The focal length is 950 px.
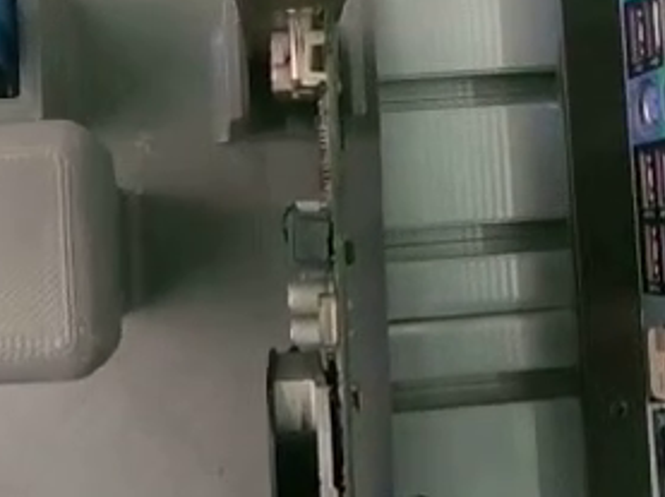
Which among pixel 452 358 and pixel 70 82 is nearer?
pixel 70 82

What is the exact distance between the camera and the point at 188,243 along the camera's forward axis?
240mm

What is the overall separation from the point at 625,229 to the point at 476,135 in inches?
1.77

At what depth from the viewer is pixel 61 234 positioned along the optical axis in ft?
0.329

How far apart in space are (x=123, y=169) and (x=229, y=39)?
0.052 meters

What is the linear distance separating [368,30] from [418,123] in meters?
0.028

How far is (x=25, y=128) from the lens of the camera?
3.99 inches

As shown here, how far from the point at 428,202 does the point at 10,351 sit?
0.167m

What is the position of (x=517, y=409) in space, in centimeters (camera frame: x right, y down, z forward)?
(4.9, 4.3, 25.6)

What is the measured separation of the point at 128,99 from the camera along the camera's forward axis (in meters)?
0.239

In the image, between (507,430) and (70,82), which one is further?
(507,430)

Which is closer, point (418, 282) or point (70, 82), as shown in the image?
point (70, 82)

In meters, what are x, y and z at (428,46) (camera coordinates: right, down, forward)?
(0.025, -0.053, 0.253)

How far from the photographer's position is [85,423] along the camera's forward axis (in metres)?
0.237

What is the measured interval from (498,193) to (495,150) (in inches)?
0.45

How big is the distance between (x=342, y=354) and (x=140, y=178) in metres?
0.092

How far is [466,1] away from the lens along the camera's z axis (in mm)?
254

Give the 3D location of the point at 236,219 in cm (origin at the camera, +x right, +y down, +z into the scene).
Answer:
(-2.5, -0.7, 24.2)

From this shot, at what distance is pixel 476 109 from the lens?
0.254m

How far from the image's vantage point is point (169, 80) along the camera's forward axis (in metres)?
0.241

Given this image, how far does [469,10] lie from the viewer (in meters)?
0.254
